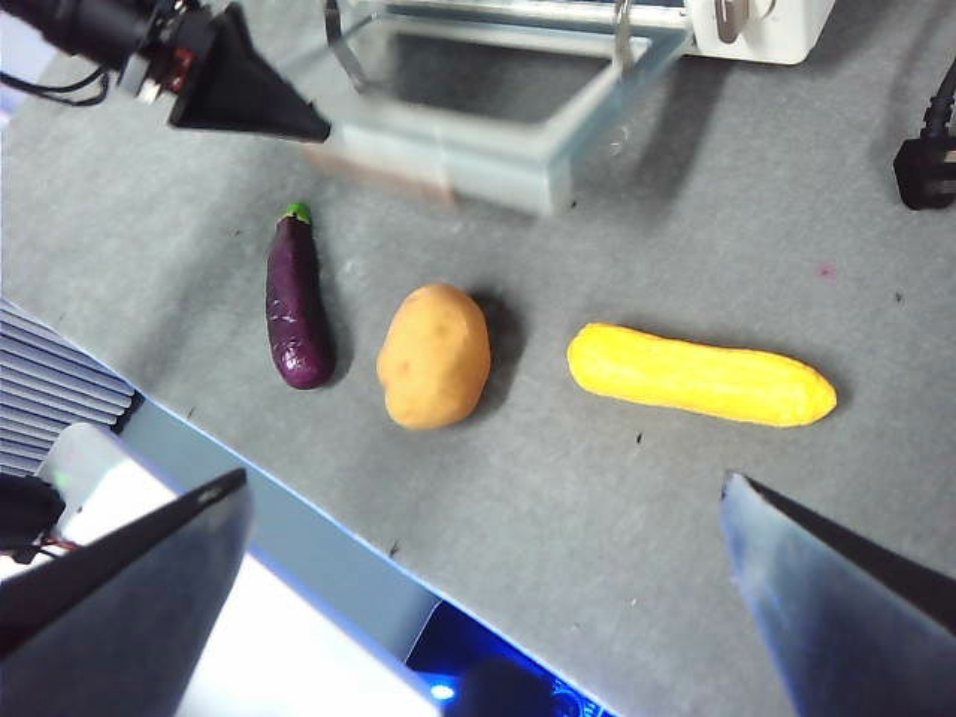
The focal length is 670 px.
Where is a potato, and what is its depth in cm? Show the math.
Pixel: (432, 357)
Edges: (409, 428), (463, 290)
Apparent span = √((463 − 409)² + (428 − 290)²) = 148 px
Physical span ≈ 8.9 cm
Distance = focal length × physical span / apparent span = 670 × 8.9 / 148 = 40.3 cm
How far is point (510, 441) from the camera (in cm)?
40.2
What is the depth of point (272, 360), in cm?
50.3
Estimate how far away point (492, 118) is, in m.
0.50
